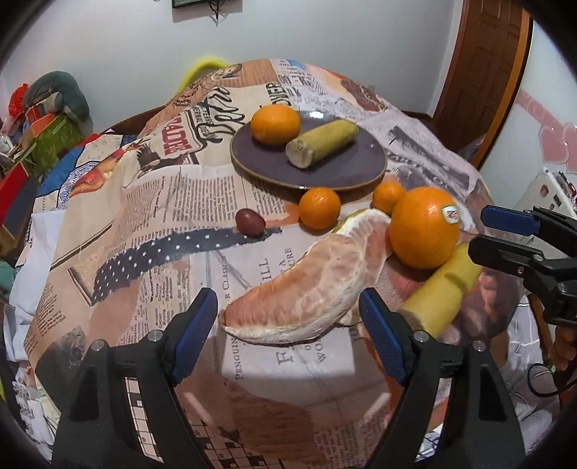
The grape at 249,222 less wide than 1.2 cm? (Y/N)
N
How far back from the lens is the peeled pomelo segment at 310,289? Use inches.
4.8 in
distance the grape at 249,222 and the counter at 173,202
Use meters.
0.084 m
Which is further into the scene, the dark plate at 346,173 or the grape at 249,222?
The dark plate
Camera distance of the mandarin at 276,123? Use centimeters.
24.4 cm
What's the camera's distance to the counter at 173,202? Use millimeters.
194 mm
